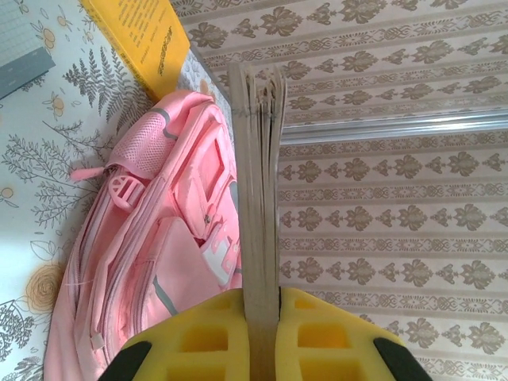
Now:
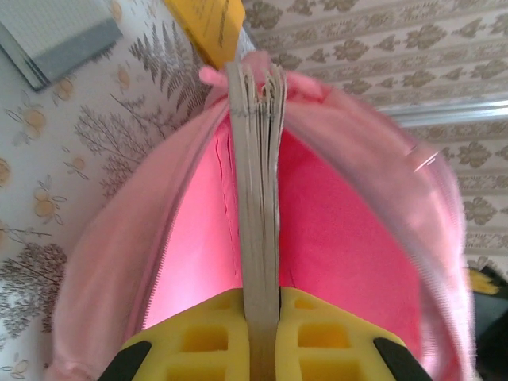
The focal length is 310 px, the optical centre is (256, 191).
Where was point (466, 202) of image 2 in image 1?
[402, 210]
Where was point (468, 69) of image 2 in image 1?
[399, 90]
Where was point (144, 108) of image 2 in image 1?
[81, 132]
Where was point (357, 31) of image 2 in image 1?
[298, 54]
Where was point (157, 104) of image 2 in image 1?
[95, 127]
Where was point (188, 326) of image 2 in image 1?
on the gripper
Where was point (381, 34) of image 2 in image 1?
[320, 57]
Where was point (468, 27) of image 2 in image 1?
[395, 55]
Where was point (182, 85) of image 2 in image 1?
[122, 107]
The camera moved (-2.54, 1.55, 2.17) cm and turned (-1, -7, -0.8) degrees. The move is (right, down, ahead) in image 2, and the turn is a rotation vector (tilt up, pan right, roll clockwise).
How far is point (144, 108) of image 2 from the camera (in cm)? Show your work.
Match in image 1: (81, 132)
Lens distortion: small
Corrected for the turn = (81, 132) rotated by (1, 7, 0.8) degrees = (128, 128)
Shift in y = 128 - 108 = 20 px
Pixels from centre = 128 - 191 = -63 px
Depth = (focal length * move down - pixels from centre * move ahead) / shift = (310 * 1.55 - (-63) * 2.17) / 20 = (480.5 - (-136.71)) / 20 = 617.21 / 20 = 30.9 cm
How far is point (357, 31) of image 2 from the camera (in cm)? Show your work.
Match in image 1: (298, 54)
Lens distortion: small
Corrected for the turn = (298, 54) rotated by (1, 7, 0.8) degrees = (340, 45)
Shift in x = 340 - 357 = -17 px
Pixels from centre = 340 - 256 = 84 px
Depth = (focal length * move right - pixels from centre * move ahead) / shift = (310 * (-2.54) - 84 * 2.17) / (-17) = (-787.4 - 182.28) / (-17) = -969.68 / (-17) = 57.0 cm
